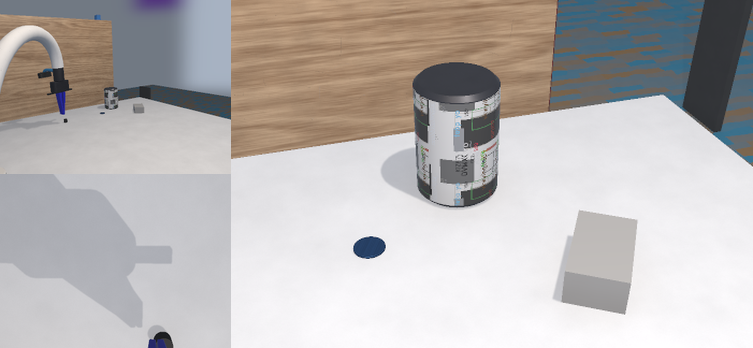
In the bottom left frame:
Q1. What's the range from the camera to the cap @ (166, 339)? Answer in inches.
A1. 7.4 in

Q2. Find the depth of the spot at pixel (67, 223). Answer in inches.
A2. 7.9 in

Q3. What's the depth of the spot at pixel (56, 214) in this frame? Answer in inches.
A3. 7.9 in

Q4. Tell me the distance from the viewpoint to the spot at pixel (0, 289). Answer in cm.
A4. 21.2 cm

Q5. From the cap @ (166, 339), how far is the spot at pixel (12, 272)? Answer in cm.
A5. 13.8 cm

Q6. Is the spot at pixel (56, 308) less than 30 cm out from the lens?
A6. Yes

